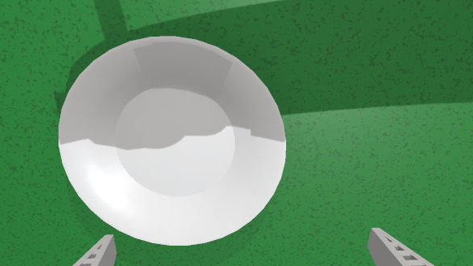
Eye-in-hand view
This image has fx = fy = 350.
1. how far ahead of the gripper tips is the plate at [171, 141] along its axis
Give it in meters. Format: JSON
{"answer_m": 0.13}
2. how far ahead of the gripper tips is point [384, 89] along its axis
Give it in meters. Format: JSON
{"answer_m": 0.13}
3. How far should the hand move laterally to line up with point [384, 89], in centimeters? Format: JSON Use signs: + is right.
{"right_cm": 11}
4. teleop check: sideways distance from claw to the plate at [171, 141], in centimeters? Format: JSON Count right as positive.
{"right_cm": -4}
